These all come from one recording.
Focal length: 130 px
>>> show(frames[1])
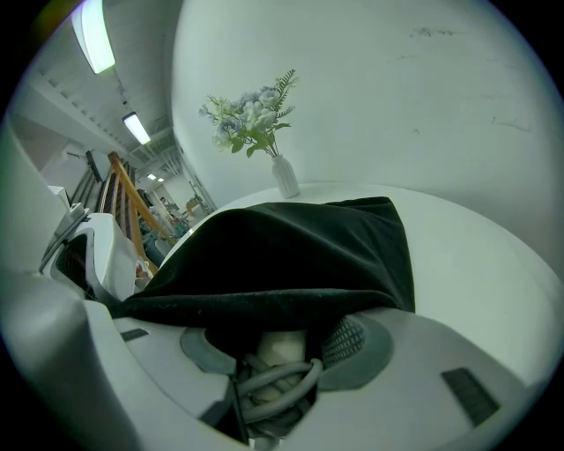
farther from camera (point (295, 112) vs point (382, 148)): point (295, 112)
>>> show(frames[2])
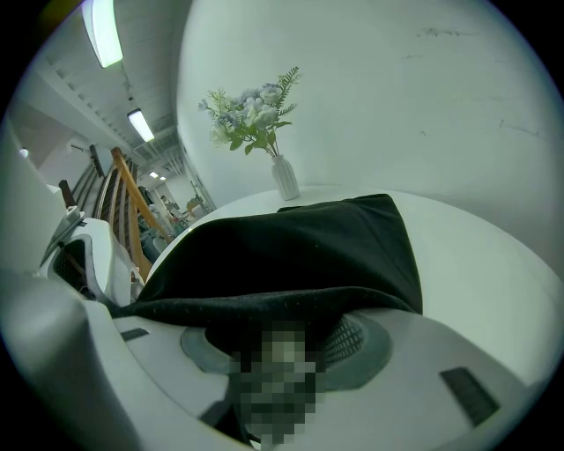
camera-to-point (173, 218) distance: 3274 mm
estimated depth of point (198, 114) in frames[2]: 823 mm
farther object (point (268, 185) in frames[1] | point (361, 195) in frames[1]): point (268, 185) in frames[1]
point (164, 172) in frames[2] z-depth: 3042 mm
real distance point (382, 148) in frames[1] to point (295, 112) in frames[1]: 262 mm
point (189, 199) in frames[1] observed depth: 3835 mm
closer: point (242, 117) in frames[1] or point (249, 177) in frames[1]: point (242, 117) in frames[1]
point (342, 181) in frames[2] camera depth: 352 mm
